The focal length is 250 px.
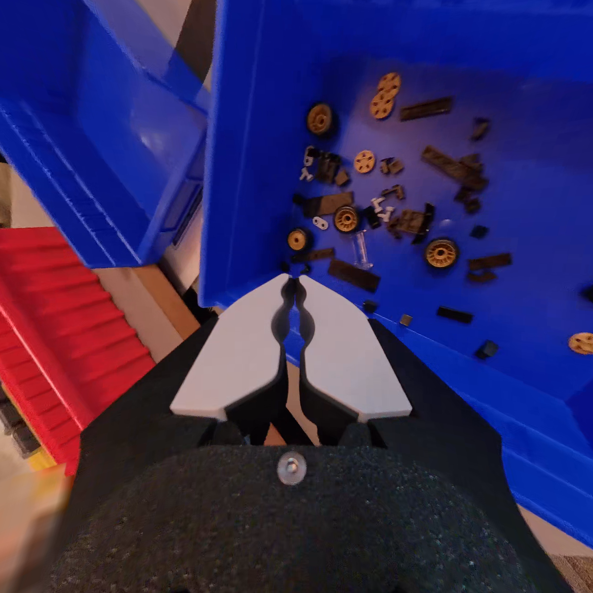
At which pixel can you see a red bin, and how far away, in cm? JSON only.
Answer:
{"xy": [48, 321], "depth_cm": 29.0}

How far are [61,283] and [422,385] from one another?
418mm

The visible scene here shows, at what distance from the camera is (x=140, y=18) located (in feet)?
0.742

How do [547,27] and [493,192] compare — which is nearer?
[547,27]

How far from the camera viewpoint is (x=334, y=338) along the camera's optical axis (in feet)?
0.280

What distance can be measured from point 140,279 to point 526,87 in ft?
1.242

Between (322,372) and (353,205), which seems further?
(353,205)

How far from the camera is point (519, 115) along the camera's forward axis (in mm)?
153

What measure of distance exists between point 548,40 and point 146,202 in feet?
1.308

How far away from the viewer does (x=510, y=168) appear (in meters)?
0.162

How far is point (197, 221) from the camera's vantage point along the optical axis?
12.25 inches

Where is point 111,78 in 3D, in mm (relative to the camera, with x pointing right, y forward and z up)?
(-228, 307, 268)

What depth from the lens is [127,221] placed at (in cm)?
32.7

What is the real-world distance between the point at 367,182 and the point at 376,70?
73 millimetres

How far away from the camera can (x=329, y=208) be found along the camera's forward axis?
0.733 ft

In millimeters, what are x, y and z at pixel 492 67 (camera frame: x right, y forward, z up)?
(118, 150, 138)

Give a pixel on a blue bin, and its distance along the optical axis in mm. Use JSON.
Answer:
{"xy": [244, 160], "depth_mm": 171}

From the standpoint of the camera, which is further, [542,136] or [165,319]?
[165,319]

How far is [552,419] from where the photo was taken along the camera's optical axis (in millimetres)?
170
